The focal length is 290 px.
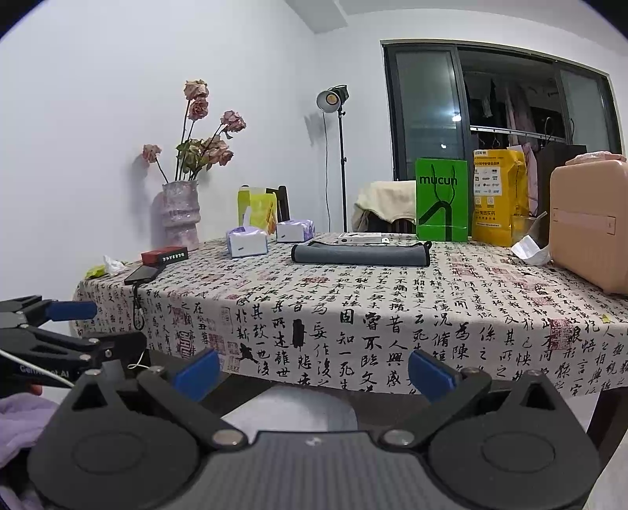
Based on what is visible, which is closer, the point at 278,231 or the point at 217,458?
the point at 217,458

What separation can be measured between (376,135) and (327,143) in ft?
1.358

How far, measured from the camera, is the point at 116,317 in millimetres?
557

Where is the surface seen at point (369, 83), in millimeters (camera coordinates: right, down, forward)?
(434, -1654, 2007)

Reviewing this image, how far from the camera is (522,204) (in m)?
0.744

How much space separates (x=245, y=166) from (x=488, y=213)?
3.712 ft

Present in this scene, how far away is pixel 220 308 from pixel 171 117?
34.74 inches

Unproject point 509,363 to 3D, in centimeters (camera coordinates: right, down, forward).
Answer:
(24.4, 10.4, 30.3)

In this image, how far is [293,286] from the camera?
0.476 metres

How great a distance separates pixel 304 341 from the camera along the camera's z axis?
390 mm

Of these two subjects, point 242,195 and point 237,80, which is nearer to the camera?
point 242,195

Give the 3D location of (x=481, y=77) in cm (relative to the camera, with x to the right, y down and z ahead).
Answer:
(198.3, -248.4, 247.9)

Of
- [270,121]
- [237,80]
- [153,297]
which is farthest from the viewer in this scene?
[270,121]

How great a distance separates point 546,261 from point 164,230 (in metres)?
1.165

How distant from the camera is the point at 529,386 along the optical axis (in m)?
0.066

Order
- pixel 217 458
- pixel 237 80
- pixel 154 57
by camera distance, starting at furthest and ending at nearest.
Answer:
pixel 237 80 > pixel 154 57 > pixel 217 458

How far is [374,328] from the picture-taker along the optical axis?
0.353m

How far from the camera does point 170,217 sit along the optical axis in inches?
33.49

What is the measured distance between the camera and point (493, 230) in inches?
31.45

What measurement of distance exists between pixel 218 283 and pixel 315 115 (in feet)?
6.705

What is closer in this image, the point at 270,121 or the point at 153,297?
the point at 153,297

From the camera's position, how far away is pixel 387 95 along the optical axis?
2.011 metres

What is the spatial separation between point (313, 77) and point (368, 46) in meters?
0.588
